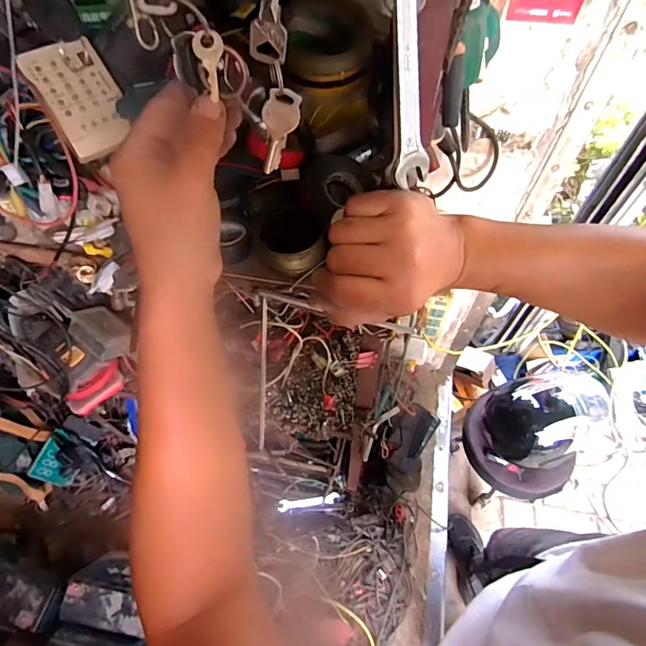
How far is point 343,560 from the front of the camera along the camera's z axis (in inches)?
40.06

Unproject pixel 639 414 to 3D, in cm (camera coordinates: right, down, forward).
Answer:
(102.2, 29.7, 144.0)

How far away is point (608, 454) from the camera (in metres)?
1.407

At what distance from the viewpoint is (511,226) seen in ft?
1.079

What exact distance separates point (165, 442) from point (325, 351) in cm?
53.2

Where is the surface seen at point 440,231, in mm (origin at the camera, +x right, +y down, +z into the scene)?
(83, -65, 314)

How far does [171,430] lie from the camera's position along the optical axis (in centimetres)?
29.8

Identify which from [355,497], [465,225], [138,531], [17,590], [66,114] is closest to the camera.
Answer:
[138,531]

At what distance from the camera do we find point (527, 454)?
3.774 ft

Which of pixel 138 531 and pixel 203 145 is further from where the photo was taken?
pixel 138 531

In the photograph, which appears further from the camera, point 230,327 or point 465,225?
point 230,327

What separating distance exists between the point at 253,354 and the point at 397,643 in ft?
2.273

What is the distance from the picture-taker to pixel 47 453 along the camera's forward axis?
105.1 centimetres

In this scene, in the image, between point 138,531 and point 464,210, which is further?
point 464,210

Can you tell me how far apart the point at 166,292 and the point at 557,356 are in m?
1.507

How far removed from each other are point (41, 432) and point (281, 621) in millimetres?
706

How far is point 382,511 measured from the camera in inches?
41.93

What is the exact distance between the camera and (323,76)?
48.6 centimetres

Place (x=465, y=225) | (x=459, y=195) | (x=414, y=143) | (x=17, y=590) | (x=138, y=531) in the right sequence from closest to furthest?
(x=414, y=143) → (x=138, y=531) → (x=465, y=225) → (x=459, y=195) → (x=17, y=590)

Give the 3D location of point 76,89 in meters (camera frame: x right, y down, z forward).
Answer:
(-0.253, -0.239, 0.456)

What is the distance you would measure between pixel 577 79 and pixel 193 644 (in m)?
0.728

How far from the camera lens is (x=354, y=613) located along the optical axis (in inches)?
37.90

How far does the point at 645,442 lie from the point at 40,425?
68.61 inches
